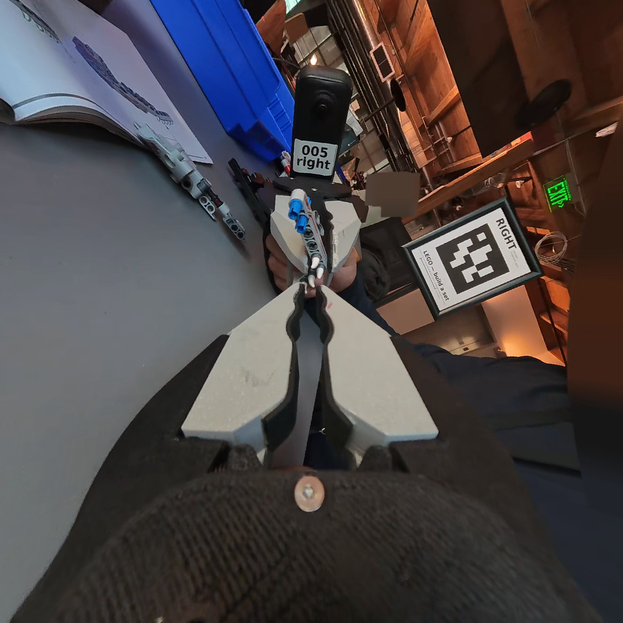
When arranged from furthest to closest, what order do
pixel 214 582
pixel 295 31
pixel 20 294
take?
1. pixel 295 31
2. pixel 20 294
3. pixel 214 582

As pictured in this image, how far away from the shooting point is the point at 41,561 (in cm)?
7.0

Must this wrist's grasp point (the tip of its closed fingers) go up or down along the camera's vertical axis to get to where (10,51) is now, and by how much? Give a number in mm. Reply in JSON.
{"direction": "up", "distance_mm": 99}

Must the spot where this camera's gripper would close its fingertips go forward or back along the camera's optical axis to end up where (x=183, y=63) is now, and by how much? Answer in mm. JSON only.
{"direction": "forward", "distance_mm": 202}

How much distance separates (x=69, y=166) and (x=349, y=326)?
6.36 inches

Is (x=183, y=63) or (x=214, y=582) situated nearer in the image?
(x=214, y=582)

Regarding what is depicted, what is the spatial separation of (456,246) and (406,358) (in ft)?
2.601

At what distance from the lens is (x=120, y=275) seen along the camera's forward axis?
0.426ft

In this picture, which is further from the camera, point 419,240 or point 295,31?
point 295,31

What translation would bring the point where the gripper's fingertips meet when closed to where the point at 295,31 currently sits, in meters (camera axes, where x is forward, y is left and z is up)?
(2.519, 0.164, 2.849)

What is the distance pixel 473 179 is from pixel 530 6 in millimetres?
1581

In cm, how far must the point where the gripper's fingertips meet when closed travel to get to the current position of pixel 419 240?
71.1

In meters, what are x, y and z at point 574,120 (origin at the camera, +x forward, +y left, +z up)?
(2.860, -2.874, 2.090)

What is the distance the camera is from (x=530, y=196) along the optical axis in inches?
165.73

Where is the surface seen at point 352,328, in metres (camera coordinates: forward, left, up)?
(0.099, -0.016, -0.006)

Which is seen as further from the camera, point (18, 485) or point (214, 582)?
point (18, 485)

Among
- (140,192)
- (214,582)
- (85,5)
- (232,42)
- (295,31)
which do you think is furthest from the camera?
(295,31)

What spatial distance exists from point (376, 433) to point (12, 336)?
0.118m

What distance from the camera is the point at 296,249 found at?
0.511ft

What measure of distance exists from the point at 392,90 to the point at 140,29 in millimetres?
4641

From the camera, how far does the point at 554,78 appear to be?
284.4 cm

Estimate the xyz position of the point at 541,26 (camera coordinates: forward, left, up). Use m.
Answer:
(2.728, -2.403, 2.978)

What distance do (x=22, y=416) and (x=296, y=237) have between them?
0.139 metres

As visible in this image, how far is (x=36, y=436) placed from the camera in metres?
0.080

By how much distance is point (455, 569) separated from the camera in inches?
1.62

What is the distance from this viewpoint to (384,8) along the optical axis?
4.690 m

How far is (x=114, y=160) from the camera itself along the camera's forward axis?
0.161 m
